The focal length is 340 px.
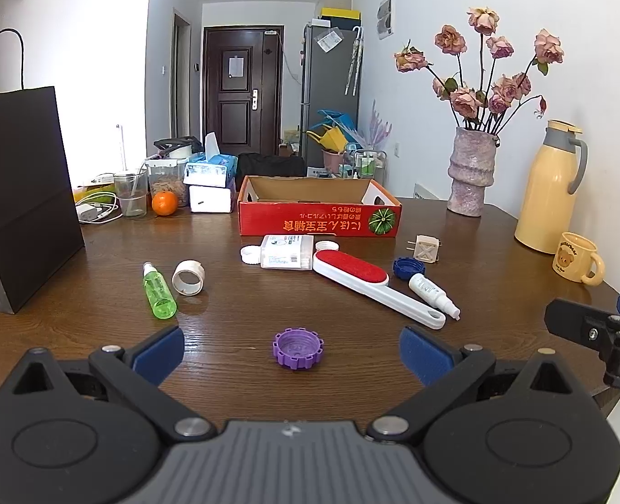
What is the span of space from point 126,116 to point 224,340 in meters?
2.94

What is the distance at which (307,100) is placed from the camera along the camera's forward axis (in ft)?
10.24

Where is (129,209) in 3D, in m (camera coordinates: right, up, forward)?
(-0.425, 0.098, 0.715)

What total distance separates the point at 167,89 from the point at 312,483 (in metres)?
3.84

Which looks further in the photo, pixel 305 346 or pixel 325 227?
pixel 325 227

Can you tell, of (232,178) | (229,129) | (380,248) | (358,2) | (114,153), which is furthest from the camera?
(229,129)

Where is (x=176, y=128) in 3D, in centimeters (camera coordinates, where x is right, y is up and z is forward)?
(-159.8, 148.1, 365.7)

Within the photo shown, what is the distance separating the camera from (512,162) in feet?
3.30

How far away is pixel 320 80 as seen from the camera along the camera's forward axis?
3.04m

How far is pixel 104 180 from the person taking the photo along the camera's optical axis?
0.77m

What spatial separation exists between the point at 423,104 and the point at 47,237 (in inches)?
73.71

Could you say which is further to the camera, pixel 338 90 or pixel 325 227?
pixel 338 90

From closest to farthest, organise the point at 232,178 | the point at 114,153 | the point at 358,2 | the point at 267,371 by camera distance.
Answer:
the point at 267,371 < the point at 232,178 < the point at 114,153 < the point at 358,2

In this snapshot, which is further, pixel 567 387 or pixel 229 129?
pixel 229 129

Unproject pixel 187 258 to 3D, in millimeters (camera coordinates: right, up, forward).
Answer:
(-212, -12, 562)

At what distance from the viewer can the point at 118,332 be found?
370mm

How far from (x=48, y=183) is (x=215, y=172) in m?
0.38

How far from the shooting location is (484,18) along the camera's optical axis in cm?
55.8

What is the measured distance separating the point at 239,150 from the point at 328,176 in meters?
2.33

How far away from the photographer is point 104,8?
2.02 metres

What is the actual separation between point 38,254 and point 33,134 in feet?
0.66

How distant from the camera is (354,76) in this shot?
3.03 m

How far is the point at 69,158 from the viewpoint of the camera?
2580 mm
